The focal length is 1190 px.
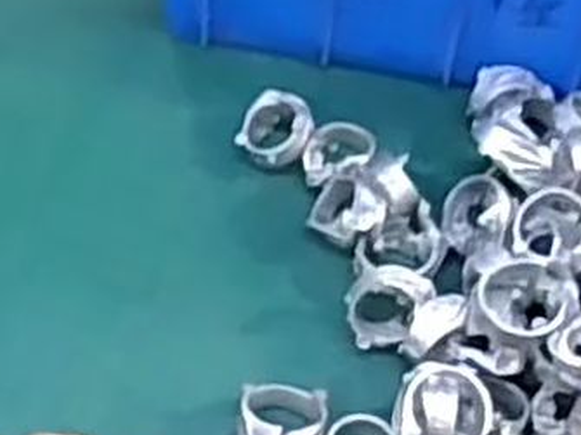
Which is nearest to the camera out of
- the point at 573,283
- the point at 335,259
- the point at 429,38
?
the point at 573,283

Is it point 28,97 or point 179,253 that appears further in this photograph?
point 28,97

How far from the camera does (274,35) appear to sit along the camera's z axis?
0.45 meters

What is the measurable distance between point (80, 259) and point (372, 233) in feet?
0.32

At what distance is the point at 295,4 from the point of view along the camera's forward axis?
0.44 meters

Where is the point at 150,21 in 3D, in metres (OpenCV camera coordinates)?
(-0.056, -0.077, 0.469)

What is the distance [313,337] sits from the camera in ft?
1.23

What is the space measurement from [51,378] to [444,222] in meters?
0.14

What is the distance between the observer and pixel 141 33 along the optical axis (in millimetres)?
467

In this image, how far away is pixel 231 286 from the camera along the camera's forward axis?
1.276ft

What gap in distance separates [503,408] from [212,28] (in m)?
0.19

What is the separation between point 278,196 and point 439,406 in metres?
0.10

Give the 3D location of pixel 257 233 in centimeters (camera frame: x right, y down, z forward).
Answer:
(-1.1, 0.5, 40.2)

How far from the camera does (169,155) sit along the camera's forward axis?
42.5 cm

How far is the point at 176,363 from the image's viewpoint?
370 millimetres

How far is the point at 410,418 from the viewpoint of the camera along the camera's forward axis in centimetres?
32.8

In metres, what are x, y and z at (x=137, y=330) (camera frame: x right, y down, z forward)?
(-0.049, 0.036, 0.378)

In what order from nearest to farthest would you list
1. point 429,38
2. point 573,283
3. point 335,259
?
point 573,283 → point 335,259 → point 429,38

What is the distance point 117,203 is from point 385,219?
0.09 meters

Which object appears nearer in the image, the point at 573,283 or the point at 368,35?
the point at 573,283

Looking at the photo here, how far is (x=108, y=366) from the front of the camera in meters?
0.37

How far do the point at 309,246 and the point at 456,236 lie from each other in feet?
0.16

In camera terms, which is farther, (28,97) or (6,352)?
(28,97)
